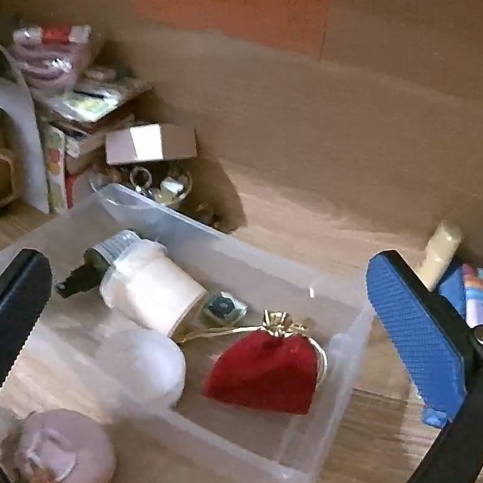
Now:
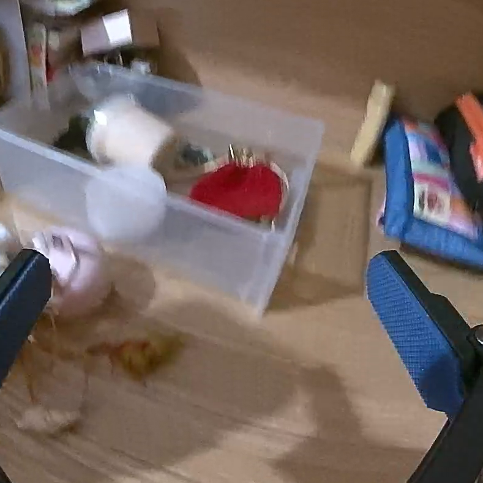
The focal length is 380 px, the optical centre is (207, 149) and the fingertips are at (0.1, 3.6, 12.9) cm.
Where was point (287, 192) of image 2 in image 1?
[325, 370]
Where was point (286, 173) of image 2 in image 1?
[326, 346]
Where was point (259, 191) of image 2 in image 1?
[294, 367]
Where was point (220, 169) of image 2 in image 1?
[253, 337]
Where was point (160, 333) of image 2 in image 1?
out of view
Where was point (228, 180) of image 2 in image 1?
[260, 352]
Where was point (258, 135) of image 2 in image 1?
[299, 293]
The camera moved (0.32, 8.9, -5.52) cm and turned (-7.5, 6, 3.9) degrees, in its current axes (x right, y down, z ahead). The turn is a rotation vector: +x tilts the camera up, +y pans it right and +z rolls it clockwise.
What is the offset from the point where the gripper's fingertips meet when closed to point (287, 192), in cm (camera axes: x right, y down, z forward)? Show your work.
Match in image 1: (325, 370)
Lens distortion: too large to triangulate
Depth by eye ~ 34.6 cm
Right of the camera = (x - centre x) * depth / focal length = (287 - 207) * 34.6 / 380 = 7.3 cm
Down from the camera = (y - centre y) * depth / focal length = (192 - 149) * 34.6 / 380 = 3.9 cm
From the fingertips = (right, down, depth) - fingertips = (7.3, 3.9, 34.6) - (0.1, 3.6, 12.9) = (7.2, 0.3, 21.7) cm
Between the fingers? no
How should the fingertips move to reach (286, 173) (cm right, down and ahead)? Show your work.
Match in image 1: (326, 346)
Lens distortion: too large to triangulate
Depth by eye ~ 37.2 cm
Right of the camera ~ 7.9 cm
Down from the camera ~ 2.4 cm
From the fingertips = (right, down, depth) - fingertips = (7.9, 2.4, 37.2) - (0.1, 3.6, 12.9) = (7.8, -1.2, 24.3) cm
Between the fingers? no
